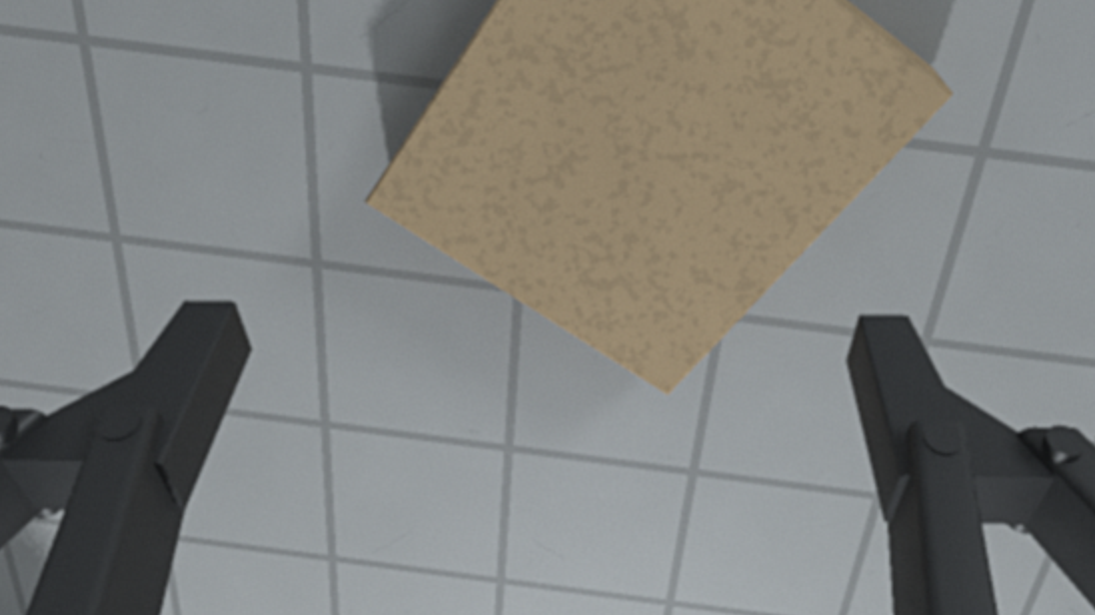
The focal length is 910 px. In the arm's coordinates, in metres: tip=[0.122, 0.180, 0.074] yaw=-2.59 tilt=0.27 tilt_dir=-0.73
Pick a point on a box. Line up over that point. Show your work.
Box: at (654, 118)
Going straight down, the gripper lands at: (602, 135)
Error right in the image ~ 0.011 m
Error up in the image ~ 0.005 m
Image right, in the arm's axes = (cos(yaw), sin(yaw)) = (cos(-2.59), sin(-2.59)) = (-0.852, -0.524)
Image up, in the arm's axes = (-sin(yaw), cos(yaw)) = (0.524, -0.852)
Move = error right * image right + error up * image up = 0.011 * (-0.852, -0.524) + 0.005 * (0.524, -0.852) = (-0.007, -0.010) m
Goal = tip + move = (0.122, 0.180) + (-0.007, -0.010) = (0.115, 0.170) m
Distance to move = sqrt((-0.007)**2 + (-0.010)**2) = 0.012 m
Already lined up (within 0.02 m)? 0.012 < 0.02, so yes
